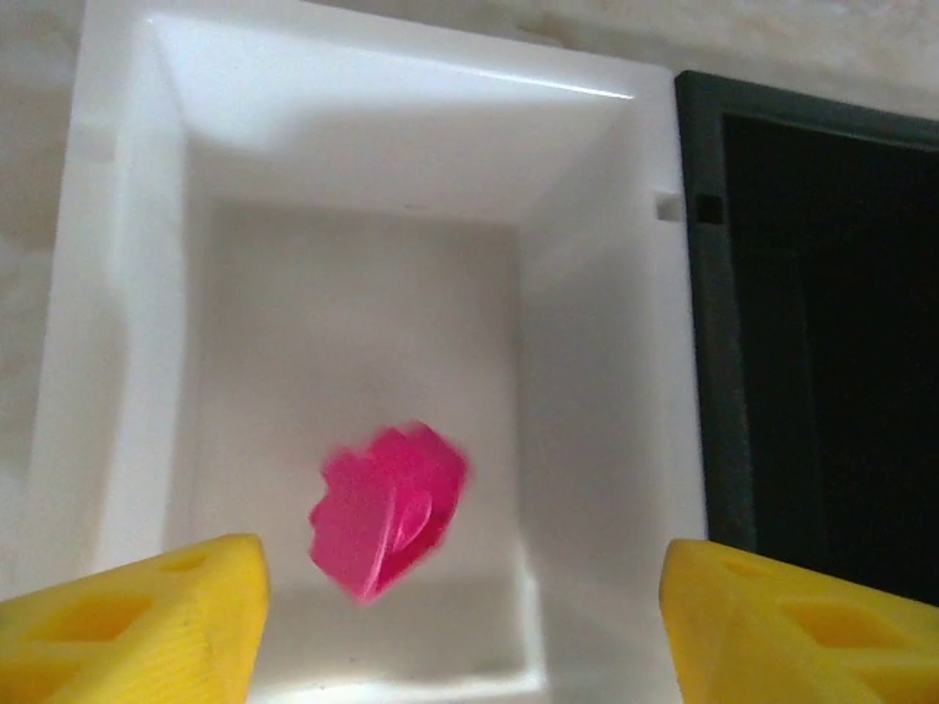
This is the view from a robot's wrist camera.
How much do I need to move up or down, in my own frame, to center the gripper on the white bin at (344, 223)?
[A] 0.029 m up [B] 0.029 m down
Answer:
A
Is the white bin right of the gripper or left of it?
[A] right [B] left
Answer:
B
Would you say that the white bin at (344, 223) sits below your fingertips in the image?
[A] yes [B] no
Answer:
B
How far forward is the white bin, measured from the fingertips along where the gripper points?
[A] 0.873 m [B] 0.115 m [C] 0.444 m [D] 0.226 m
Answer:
B
